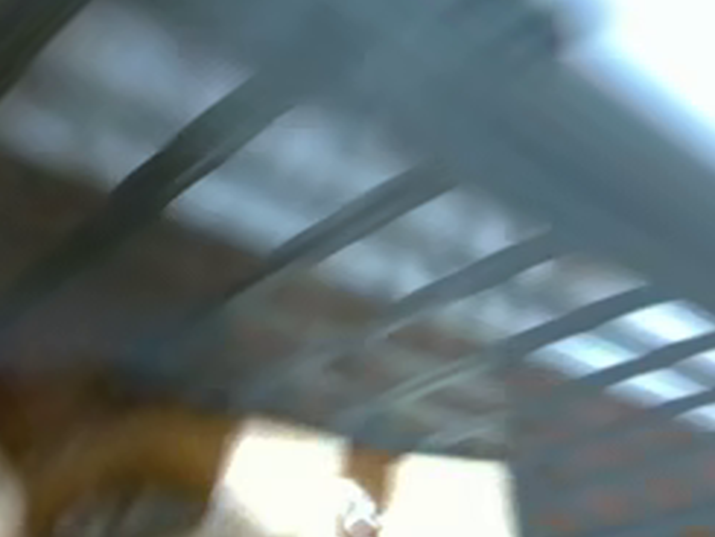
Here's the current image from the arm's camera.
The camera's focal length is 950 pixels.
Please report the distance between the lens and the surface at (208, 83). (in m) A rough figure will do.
0.15
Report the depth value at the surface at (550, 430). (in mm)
295
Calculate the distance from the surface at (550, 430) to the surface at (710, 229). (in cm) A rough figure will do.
11
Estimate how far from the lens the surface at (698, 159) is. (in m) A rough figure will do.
0.18
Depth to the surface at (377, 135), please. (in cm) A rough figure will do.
16
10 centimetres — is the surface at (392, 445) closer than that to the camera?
No
